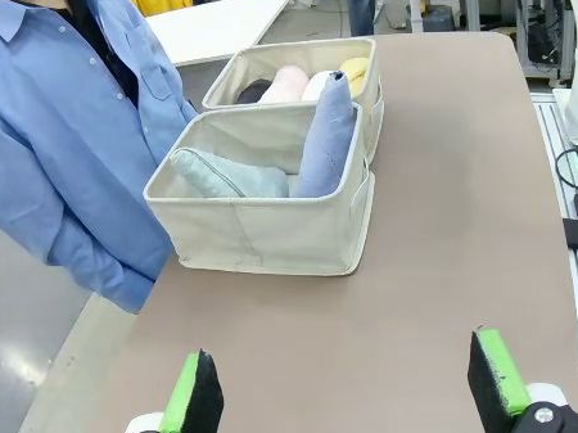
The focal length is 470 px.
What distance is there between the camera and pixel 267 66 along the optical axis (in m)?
0.916

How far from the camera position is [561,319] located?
0.494 metres

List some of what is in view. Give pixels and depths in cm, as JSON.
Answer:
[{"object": "boxes", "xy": [269, 233], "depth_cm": 59.5}]

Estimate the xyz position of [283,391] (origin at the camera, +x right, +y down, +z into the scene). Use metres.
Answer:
(-0.007, 0.206, 0.523)

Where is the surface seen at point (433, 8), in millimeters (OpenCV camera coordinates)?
(905, -1310, 2630)

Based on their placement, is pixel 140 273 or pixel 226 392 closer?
pixel 226 392

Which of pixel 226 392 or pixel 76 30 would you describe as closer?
pixel 226 392

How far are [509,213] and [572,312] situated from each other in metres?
0.187

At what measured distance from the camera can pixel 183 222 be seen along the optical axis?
2.057ft

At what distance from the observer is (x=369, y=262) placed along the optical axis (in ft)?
2.073

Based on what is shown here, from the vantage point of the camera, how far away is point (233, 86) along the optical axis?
880mm

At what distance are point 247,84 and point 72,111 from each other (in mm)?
370

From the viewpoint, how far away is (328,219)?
55.2 cm

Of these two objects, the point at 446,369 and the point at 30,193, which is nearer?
the point at 446,369

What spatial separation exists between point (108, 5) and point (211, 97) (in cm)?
25.6

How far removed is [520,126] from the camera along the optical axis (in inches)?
30.19

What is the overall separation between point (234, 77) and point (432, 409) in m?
0.689

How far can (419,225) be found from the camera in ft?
2.162
